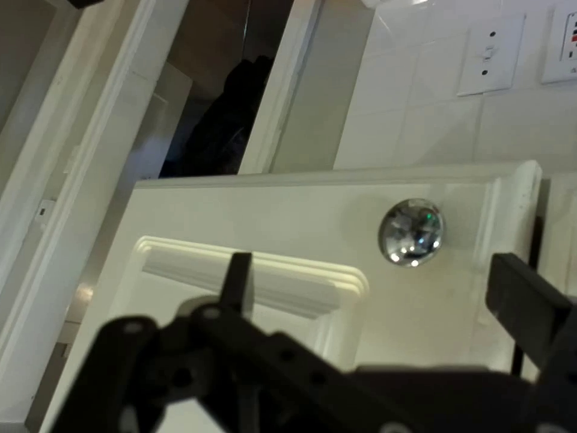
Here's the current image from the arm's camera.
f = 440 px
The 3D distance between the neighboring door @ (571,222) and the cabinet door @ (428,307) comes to 66 mm.
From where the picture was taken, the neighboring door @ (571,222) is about 175 mm away.
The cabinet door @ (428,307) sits 190 mm from the camera.
